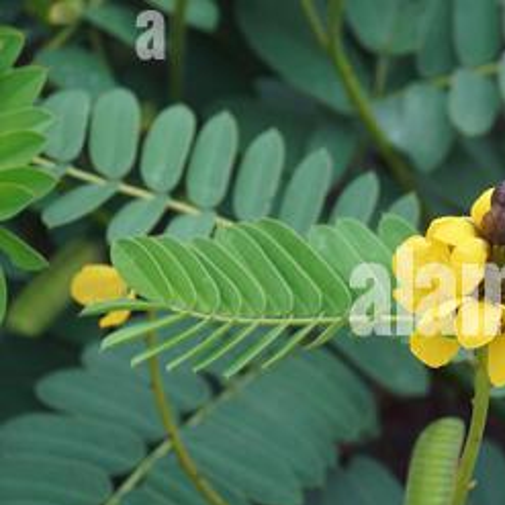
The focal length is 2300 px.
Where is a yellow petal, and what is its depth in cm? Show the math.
Location: (469, 264)
Endpoints: (463, 293), (475, 238)
Size in the image = √((475 − 463)² + (293 − 238)²) = 56 px
True size ≈ 1.6 cm
Depth = focal length × true size / size in the image = 2300 × 1.6 / 56 = 65.7 cm
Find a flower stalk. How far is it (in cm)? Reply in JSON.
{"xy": [461, 485], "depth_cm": 71.2}
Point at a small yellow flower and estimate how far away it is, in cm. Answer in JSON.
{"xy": [493, 285], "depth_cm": 66.4}
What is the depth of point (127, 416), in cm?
90.3
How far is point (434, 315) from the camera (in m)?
0.663
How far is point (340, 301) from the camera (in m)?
0.739
